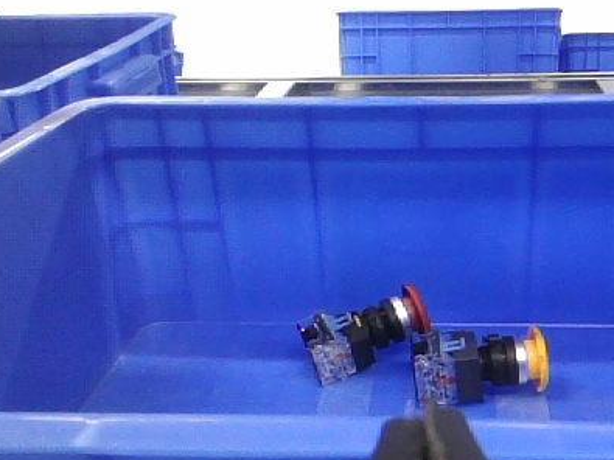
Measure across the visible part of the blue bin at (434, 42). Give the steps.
Actual span ≈ 41.9 cm
Edges: (341, 44), (559, 40)
Span in the image = √((559 - 341)² + (44 - 40)²) = 218 px
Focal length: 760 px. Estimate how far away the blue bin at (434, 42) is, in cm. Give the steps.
Distance = focal length · actual span / span in the image = 760 · 41.9 / 218 = 146.1 cm
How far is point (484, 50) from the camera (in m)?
1.478
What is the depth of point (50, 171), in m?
0.425
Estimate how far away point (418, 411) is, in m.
0.458
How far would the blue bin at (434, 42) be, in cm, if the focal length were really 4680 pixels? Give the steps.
Distance = focal length · actual span / span in the image = 4680 · 41.9 / 218 = 899.5 cm
